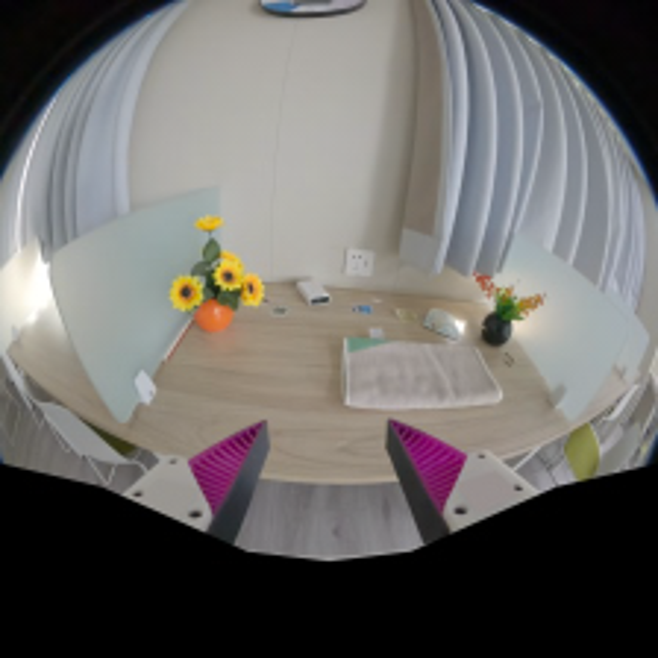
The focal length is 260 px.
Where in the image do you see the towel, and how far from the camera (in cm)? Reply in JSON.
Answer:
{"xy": [406, 371], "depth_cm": 52.8}

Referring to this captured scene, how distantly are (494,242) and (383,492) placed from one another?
1.18m

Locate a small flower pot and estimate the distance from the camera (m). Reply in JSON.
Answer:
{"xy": [500, 309], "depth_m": 0.635}

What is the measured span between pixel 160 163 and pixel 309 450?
0.90m

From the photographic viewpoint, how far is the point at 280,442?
0.38 meters

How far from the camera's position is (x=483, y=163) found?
1.635 feet

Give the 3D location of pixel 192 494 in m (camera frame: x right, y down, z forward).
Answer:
(-0.049, 0.059, 0.066)

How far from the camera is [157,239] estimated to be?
15.40 inches

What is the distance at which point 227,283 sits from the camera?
1.530ft

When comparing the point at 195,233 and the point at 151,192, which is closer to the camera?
the point at 195,233

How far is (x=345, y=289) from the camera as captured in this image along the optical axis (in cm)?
84.0

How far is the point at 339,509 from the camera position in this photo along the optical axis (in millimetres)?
972

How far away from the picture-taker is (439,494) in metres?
0.07

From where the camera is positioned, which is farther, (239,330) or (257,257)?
(257,257)

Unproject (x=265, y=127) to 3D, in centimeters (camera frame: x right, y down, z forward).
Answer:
(-17.9, -56.3, 53.8)

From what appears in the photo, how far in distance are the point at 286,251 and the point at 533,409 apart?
0.84 m

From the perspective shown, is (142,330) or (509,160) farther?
(509,160)

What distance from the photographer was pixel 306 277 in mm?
826

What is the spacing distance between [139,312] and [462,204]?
2.739 ft
